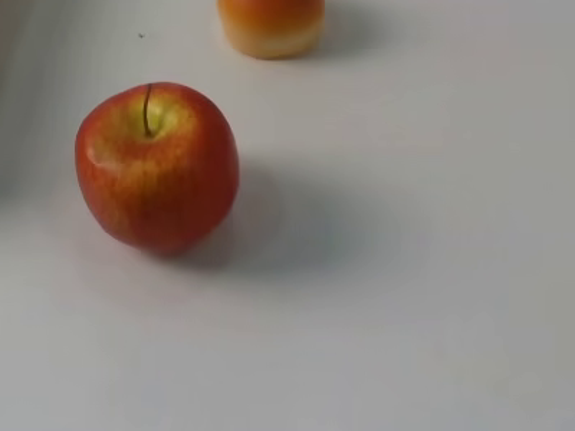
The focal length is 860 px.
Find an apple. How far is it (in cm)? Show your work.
Pixel: (157, 161)
Endpoints: (122, 93), (197, 242)
Apparent size = √((197 - 122)² + (242 - 93)²) = 167 px
Real size ≈ 8.1 cm
Distance = focal length · real size / apparent size = 860 · 8.1 / 167 = 41.7 cm
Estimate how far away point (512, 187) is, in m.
0.461
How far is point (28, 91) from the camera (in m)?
0.518
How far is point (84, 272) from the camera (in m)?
0.433
